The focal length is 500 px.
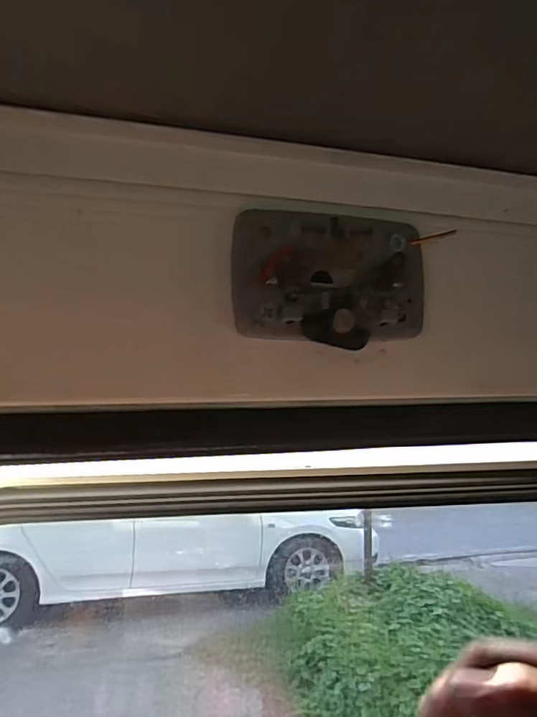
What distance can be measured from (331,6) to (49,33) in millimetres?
335

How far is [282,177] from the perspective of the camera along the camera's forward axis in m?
0.190

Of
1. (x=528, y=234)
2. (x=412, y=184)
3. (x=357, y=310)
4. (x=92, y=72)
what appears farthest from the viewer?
(x=92, y=72)

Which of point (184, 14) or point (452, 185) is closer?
point (452, 185)

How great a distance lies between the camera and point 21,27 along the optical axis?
0.538 metres

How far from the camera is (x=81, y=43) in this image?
58.1 cm

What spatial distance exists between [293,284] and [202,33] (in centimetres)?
58.9

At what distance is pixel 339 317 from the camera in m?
0.184

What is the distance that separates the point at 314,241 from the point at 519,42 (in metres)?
0.496

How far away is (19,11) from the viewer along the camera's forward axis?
1.745 ft

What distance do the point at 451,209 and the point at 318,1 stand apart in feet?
1.800

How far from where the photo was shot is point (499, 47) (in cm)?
53.2

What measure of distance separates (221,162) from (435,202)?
0.093m

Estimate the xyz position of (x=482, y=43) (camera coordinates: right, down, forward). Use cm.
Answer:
(23.4, -34.4, 54.4)

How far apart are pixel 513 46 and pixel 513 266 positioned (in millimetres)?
412

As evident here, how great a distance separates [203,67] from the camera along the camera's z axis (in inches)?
25.20

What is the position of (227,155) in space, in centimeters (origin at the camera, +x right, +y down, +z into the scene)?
(-1.5, -7.4, 18.2)

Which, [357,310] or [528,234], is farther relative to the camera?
[528,234]

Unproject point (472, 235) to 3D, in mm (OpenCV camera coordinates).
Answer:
(92, -55, 224)

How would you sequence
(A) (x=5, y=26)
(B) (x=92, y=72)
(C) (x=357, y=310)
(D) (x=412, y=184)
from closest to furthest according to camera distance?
(C) (x=357, y=310), (D) (x=412, y=184), (A) (x=5, y=26), (B) (x=92, y=72)

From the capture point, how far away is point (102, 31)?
59.1 centimetres

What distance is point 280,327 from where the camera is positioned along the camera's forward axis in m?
0.184
